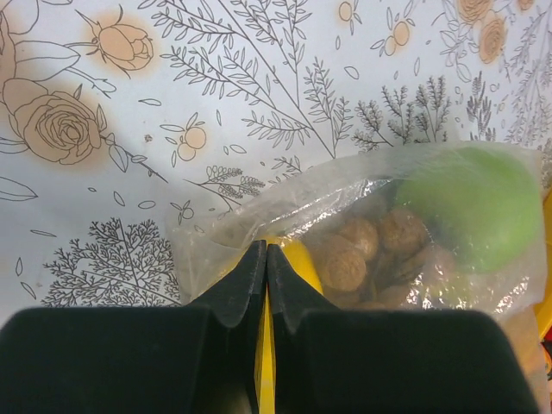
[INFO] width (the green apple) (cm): 7
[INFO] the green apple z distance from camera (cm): 18
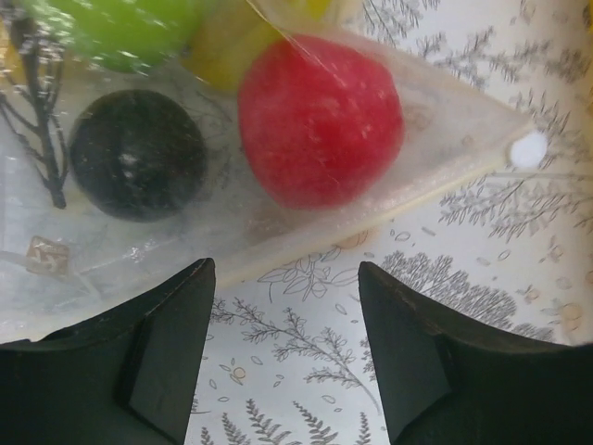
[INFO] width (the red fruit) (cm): 6
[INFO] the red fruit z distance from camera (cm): 13
